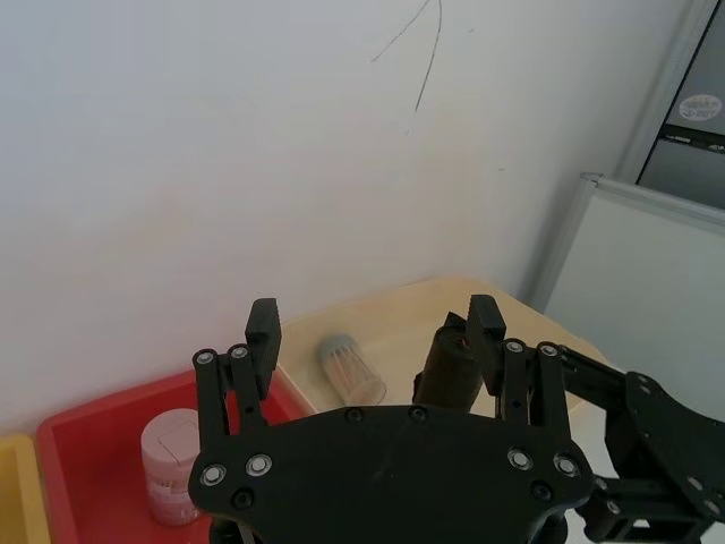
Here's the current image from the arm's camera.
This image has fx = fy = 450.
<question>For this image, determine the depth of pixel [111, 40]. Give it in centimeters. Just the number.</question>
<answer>27.2</answer>
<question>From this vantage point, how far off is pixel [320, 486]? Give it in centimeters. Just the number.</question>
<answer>9.5</answer>
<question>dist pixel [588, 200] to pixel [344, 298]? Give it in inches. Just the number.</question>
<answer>21.1</answer>
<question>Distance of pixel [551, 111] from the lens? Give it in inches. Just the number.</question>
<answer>25.7</answer>
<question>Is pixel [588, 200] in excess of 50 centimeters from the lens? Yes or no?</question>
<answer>yes</answer>
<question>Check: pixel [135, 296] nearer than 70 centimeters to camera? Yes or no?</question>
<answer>yes</answer>
